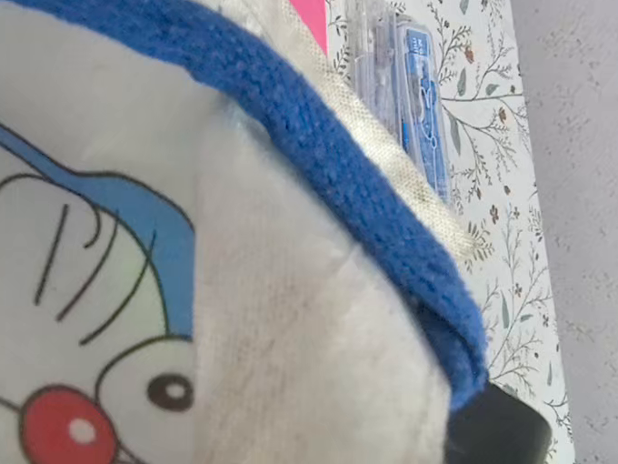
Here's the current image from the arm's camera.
how far is the spot at pixel (433,55) from the spot at pixel (506,101) in real life
Roughly is fine. Answer in a sentence.
The Euclidean distance from the spot at pixel (506,101) to the spot at pixel (433,55) measures 6 inches.
camera to the spot at pixel (506,101) distance pls
Roughly is fine. Answer in a sentence.
The distance from the camera to the spot at pixel (506,101) is 26 inches.
The spot at pixel (467,166) is it farther from camera than the spot at pixel (589,370)? Answer yes or no.
no
The spot at pixel (526,212) vs the spot at pixel (433,55): is the first one farther from the camera? Answer yes or no.
yes
At what distance from the camera does the spot at pixel (482,116) appear? Roughly is fine. Answer in a sentence.
From the lens, the spot at pixel (482,116) is about 25 inches away.
